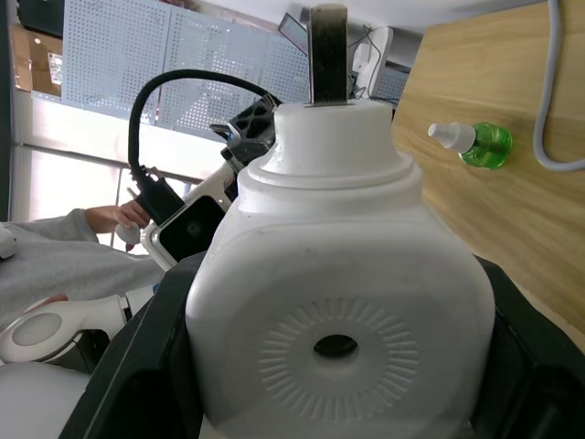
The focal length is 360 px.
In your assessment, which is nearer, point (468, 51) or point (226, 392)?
point (226, 392)

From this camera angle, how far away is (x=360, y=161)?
63mm

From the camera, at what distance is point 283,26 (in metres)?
1.151

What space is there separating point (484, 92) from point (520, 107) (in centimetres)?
6.9

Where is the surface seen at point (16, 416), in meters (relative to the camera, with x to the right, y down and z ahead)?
(-0.179, 0.129, 0.231)

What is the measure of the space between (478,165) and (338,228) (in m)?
0.366

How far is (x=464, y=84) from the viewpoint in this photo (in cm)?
45.5

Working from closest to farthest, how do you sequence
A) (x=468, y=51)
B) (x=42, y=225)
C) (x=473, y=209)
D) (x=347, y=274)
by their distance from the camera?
(x=347, y=274) → (x=473, y=209) → (x=468, y=51) → (x=42, y=225)

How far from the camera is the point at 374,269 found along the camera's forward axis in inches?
2.33

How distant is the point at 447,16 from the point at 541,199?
41.9cm

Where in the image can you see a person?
(55, 264)

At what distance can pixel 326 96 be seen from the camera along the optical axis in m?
0.067

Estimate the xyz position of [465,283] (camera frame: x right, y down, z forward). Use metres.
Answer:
(0.030, 0.011, 0.061)

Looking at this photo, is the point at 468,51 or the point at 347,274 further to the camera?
the point at 468,51

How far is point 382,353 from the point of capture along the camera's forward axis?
66mm

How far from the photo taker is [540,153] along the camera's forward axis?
31.4 cm

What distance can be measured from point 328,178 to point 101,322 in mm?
319

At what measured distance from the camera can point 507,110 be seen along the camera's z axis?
1.216 ft
